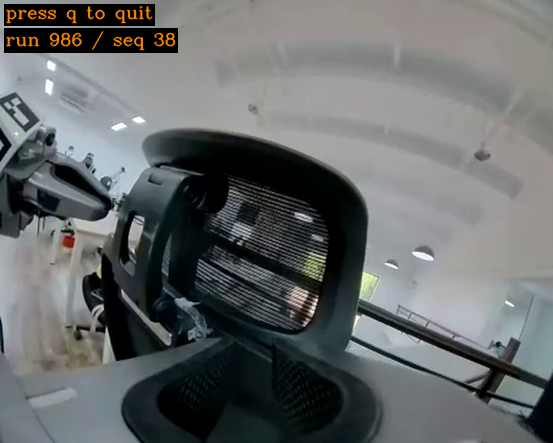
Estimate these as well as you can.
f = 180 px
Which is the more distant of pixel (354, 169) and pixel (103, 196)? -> pixel (354, 169)
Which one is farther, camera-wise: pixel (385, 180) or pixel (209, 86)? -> pixel (385, 180)
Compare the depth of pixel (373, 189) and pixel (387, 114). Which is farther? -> pixel (373, 189)
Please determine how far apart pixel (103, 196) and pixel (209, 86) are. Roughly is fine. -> 3.8 metres
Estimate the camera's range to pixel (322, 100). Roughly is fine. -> 3.0 metres
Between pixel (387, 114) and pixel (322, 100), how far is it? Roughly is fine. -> 1.1 metres
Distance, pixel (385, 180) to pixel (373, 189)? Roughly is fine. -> 0.5 metres
